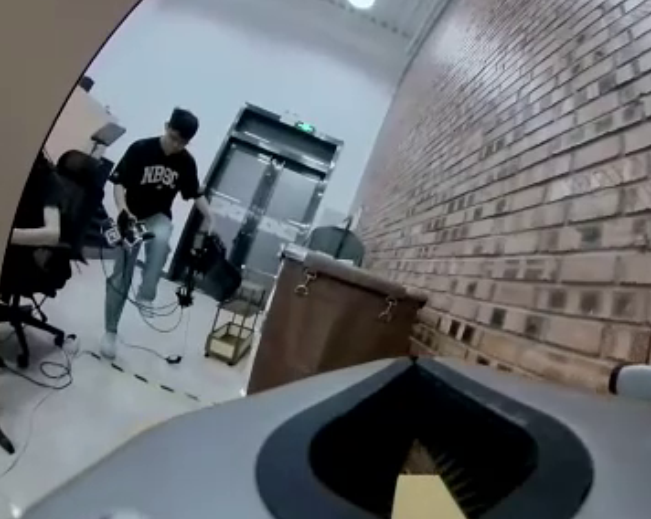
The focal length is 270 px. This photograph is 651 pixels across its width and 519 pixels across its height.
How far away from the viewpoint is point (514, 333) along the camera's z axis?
478 mm

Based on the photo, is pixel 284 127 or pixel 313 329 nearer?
pixel 313 329

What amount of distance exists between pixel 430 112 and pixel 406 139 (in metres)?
0.48

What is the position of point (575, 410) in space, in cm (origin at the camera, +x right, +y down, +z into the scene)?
(6.6, 4.6, 5.3)

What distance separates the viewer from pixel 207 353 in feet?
7.71

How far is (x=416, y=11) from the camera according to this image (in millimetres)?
3815

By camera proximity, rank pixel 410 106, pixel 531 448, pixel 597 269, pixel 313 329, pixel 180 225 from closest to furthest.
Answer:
pixel 531 448 → pixel 597 269 → pixel 313 329 → pixel 410 106 → pixel 180 225

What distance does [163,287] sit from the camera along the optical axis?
391.2 cm

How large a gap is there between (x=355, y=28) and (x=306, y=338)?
6.25m

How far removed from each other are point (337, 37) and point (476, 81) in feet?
16.44

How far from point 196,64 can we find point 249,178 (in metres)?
2.42

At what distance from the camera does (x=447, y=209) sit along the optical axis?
980 millimetres

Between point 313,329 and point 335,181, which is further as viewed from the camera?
point 335,181

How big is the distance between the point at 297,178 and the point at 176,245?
2.21m

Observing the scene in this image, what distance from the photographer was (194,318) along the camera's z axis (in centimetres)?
316.4

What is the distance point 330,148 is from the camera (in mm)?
4667

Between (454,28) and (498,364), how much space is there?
2885mm

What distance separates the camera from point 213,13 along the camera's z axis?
435.2 cm

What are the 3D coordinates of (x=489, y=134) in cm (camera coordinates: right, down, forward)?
(56.5, -45.0, 79.9)

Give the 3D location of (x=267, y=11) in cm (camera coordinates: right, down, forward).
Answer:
(-148.6, -482.7, 444.6)

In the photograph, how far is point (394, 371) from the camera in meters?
0.10

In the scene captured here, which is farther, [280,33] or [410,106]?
[280,33]

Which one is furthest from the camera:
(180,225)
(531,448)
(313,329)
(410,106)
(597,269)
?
(180,225)
